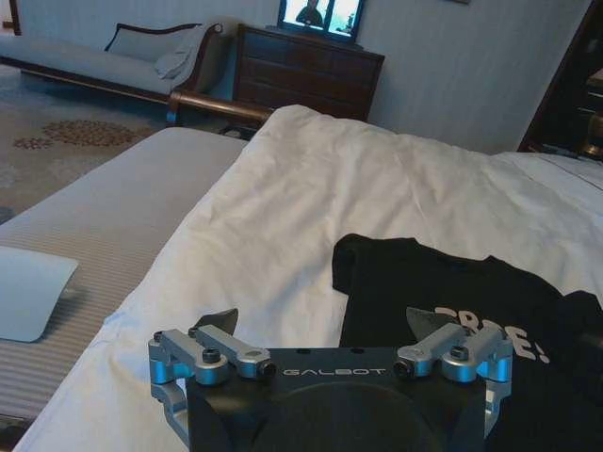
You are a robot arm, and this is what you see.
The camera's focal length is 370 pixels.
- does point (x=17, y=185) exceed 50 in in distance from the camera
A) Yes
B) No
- A
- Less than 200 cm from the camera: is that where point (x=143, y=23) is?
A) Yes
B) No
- B
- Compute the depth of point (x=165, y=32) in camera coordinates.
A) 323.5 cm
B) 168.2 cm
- A
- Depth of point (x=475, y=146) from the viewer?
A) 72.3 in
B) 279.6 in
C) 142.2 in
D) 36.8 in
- C
